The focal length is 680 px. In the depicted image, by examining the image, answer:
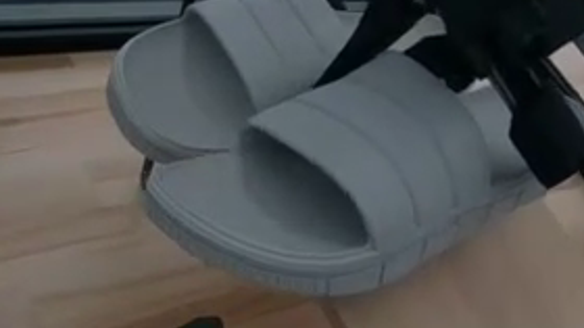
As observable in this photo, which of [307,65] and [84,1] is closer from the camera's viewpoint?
[307,65]

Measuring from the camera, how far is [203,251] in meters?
0.29

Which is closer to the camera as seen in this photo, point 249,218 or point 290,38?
point 249,218

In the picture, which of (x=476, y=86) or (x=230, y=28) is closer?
(x=476, y=86)

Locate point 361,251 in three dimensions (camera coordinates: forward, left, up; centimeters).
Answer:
(28.1, -3.0, -3.7)

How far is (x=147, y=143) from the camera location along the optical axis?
34.6cm

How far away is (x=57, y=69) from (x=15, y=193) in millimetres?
129

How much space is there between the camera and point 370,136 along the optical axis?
0.30 meters

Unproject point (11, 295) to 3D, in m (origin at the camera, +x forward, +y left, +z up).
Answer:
(0.452, 0.178, -0.085)

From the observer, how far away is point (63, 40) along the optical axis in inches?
23.53

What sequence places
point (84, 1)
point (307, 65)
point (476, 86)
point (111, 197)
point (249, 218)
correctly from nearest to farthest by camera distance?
point (249, 218)
point (476, 86)
point (307, 65)
point (111, 197)
point (84, 1)

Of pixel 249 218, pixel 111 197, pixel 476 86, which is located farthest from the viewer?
pixel 111 197

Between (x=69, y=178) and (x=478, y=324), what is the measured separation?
31.8 centimetres

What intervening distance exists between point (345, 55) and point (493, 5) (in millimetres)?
94

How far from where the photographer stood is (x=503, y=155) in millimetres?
317

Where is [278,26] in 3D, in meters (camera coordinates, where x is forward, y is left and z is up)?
(0.389, 0.006, 0.075)

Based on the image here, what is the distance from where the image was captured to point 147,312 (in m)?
0.47

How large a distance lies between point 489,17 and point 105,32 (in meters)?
0.42

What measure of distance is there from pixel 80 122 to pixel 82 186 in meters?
0.06

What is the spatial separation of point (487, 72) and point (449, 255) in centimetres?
14.2

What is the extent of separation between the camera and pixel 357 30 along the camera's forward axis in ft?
1.09

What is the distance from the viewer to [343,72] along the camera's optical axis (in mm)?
343

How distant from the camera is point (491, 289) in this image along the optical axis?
1.296ft
